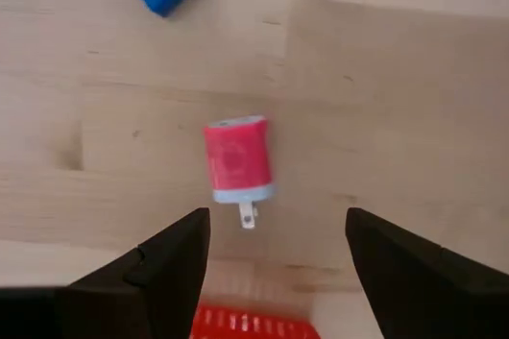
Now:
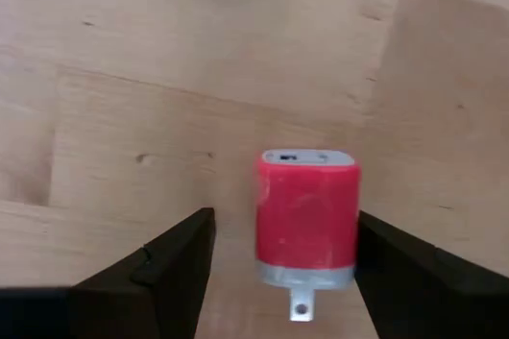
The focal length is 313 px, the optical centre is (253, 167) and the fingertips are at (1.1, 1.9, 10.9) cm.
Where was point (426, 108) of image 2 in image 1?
[323, 81]
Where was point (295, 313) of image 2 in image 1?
[244, 222]
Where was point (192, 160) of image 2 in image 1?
[169, 132]
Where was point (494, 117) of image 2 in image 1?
[374, 84]
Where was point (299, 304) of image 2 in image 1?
[245, 215]
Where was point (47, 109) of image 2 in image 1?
[72, 107]
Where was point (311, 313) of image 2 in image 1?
[253, 220]
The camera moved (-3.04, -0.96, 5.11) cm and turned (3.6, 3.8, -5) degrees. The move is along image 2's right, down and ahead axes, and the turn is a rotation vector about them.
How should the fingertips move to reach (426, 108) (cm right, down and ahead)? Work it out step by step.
Same point in image 1: (323, 81)
Lens distortion: small
With the camera's turn undone = (323, 81) rotated by (-3.6, -3.8, 5) degrees = (307, 108)
Disparity in x = 307 − 426 = -119 px
Pixels from centre = 307 − 253 = 54 px
Depth = (focal length × move right − pixels from centre × move ahead) ÷ disparity = (313 × (-3.04) − 54 × 5.11) ÷ (-119) = (-951.52 − 275.94) ÷ (-119) = -1227.46 ÷ (-119) = 10.3 cm
Right of the camera = (x − centre x) × depth ÷ focal length = (426 − 253) × 10.3 ÷ 313 = 5.7 cm
Down from the camera = (y − centre y) × depth ÷ focal length = (108 − 167) × 10.3 ÷ 313 = -1.9 cm
From the fingertips = (right, down, depth) − fingertips = (5.7, -1.9, 10.3) − (1.1, 1.9, 10.9) = (4.6, -3.8, -0.6) cm
Would the fingertips close on that exact spot? no
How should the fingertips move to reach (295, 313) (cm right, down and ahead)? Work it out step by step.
Same point in image 1: (244, 222)
Lens distortion: small
With the camera's turn undone = (244, 222) rotated by (-3.6, -3.8, 5) degrees = (217, 241)
Disparity in x = 217 − 295 = -78 px
Pixels from centre = 217 − 253 = -36 px
Depth = (focal length × move right − pixels from centre × move ahead) ÷ disparity = (313 × (-3.04) − (-36) × 5.11) ÷ (-78) = (-951.52 − (-183.96)) ÷ (-78) = -767.56 ÷ (-78) = 9.8 cm
Right of the camera = (x − centre x) × depth ÷ focal length = (295 − 253) × 9.8 ÷ 313 = 1.3 cm
Down from the camera = (y − centre y) × depth ÷ focal length = (313 − 167) × 9.8 ÷ 313 = 4.6 cm
From the fingertips = (right, down, depth) − fingertips = (1.3, 4.6, 9.8) − (1.1, 1.9, 10.9) = (0.2, 2.7, -1.1) cm
Would the fingertips close on that exact spot? no
